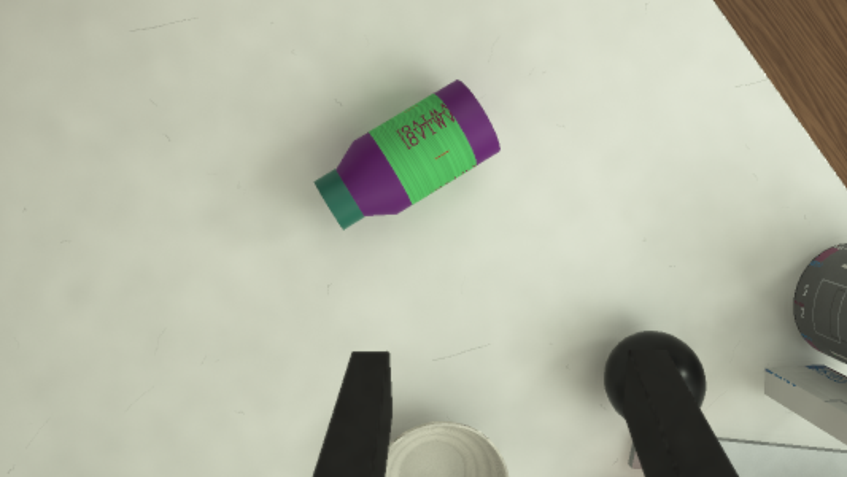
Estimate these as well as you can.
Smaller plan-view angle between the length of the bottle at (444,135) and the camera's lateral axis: 30 degrees
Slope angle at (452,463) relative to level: 0 degrees
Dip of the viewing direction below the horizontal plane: 76 degrees
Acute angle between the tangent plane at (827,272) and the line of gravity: 0 degrees
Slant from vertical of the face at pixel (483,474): 52 degrees
